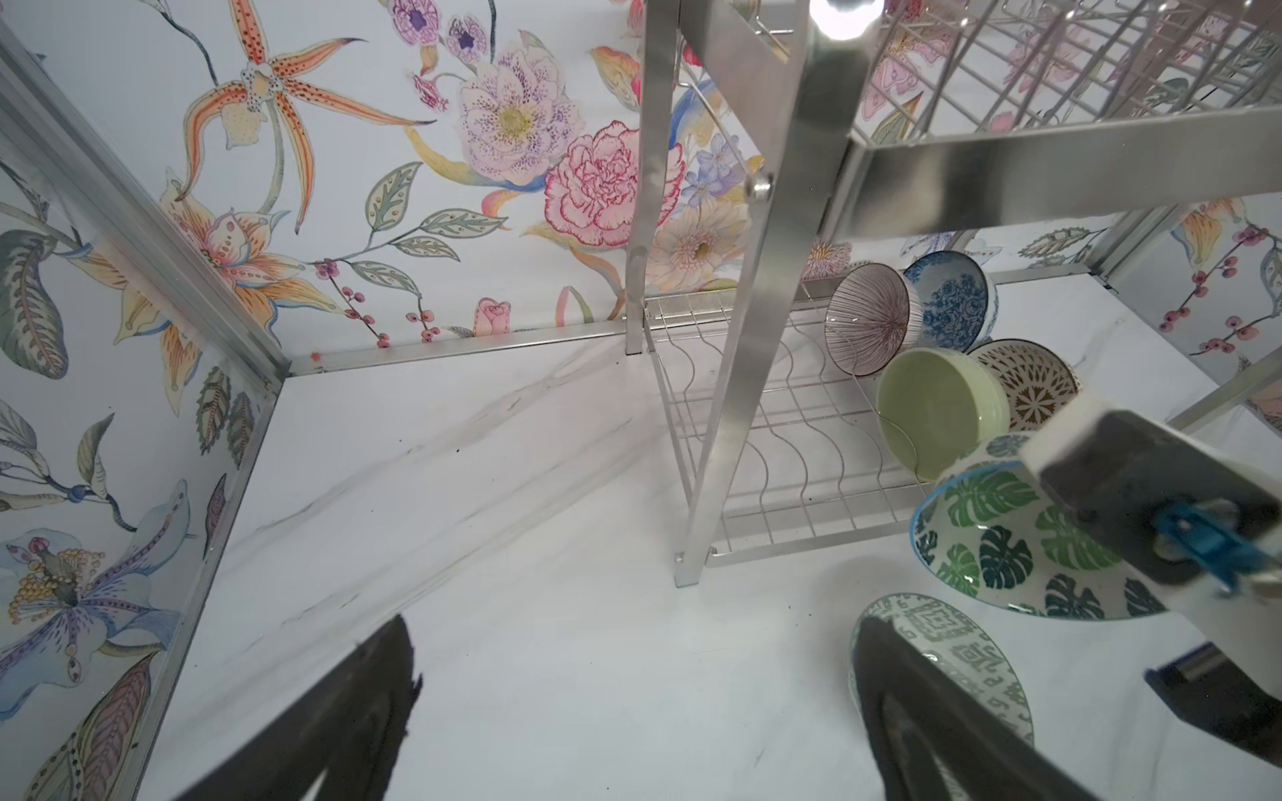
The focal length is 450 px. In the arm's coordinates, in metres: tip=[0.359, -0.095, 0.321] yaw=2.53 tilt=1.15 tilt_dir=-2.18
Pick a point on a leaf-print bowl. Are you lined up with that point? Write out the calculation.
Leaf-print bowl: at (999, 543)
Going straight down, the gripper lands at: (627, 744)
Offset right in the picture ≈ 0.228 m
Offset up in the picture ≈ 0.084 m
Picture right, in the arm's axes = (cos(yaw), sin(yaw)) = (cos(2.53), sin(2.53)) = (-0.819, 0.574)
Picture up, in the arm's axes = (-sin(yaw), cos(yaw)) = (-0.574, -0.819)
Move = offset right × picture right + offset up × picture up = 0.228 × (-0.819, 0.574) + 0.084 × (-0.574, -0.819) = (-0.235, 0.062) m
Target = tip + move = (0.359, -0.095) + (-0.235, 0.062) = (0.124, -0.033) m
Distance to move = √((-0.235)² + 0.062²) = 0.243 m
Lined up (within 0.02 m)? 0.243 ≥ 0.02, so no
